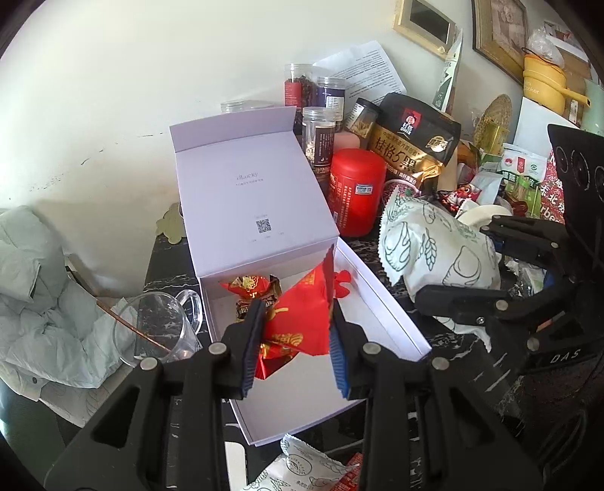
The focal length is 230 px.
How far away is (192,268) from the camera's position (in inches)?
15.19

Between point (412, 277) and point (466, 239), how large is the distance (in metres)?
0.045

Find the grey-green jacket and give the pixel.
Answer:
(34, 279)

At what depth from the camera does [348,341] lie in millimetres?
82

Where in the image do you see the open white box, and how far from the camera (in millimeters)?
(261,212), 343 millimeters

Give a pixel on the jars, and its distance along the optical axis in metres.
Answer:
[319, 132], 0.362 metres

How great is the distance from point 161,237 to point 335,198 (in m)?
0.374

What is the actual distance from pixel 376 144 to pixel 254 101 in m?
0.283

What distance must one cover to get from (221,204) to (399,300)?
31.7cm

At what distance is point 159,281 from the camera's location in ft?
1.179

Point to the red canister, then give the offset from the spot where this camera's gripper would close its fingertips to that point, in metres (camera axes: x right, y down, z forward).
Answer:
[356,191], offset (0.105, -0.121, 0.248)

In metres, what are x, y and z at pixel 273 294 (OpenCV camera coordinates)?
(-0.029, 0.069, 0.301)

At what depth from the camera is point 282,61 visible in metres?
0.393

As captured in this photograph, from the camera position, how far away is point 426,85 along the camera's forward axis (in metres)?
0.467

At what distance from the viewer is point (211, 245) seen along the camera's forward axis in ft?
1.020

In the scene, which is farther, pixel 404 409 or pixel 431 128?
pixel 431 128

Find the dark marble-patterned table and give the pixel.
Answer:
(509, 382)

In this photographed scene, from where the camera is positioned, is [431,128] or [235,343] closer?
[235,343]

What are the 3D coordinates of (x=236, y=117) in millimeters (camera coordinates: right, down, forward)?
(-99, -211, 343)

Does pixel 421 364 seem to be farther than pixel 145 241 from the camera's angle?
No

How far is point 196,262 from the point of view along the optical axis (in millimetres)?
299

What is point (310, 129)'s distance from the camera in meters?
0.369
